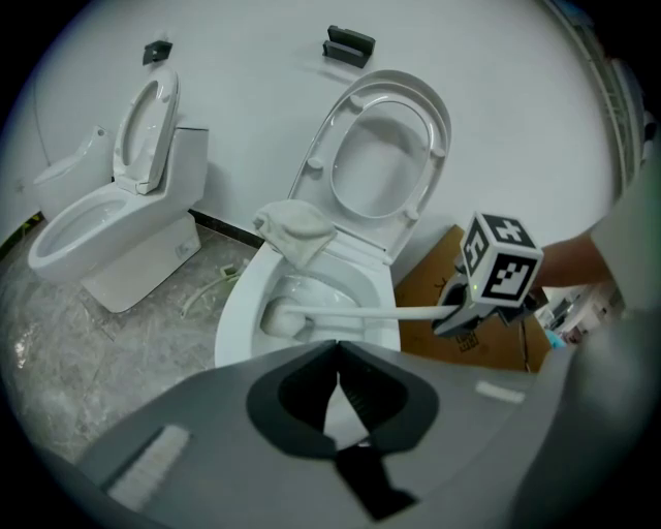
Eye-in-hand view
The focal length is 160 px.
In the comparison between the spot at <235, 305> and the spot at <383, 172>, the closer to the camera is the spot at <235, 305>.
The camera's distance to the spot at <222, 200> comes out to 0.719 m.
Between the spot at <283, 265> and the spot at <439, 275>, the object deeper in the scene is the spot at <439, 275>.
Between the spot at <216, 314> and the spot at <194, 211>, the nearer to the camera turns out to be the spot at <216, 314>.
